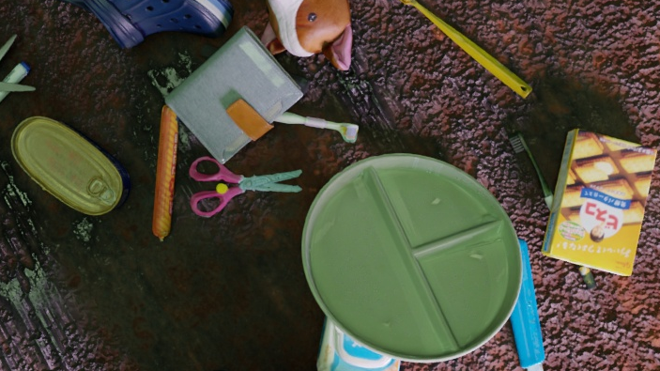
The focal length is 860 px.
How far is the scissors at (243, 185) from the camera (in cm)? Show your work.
Edges: (189, 173), (301, 173)
True size parallel to the image plane ≈ 13.0 cm
Apparent size = 301 - 189 = 112 px
Distance from the camera = focal length · true size / apparent size = 860 · 13.0 / 112 = 99.8 cm
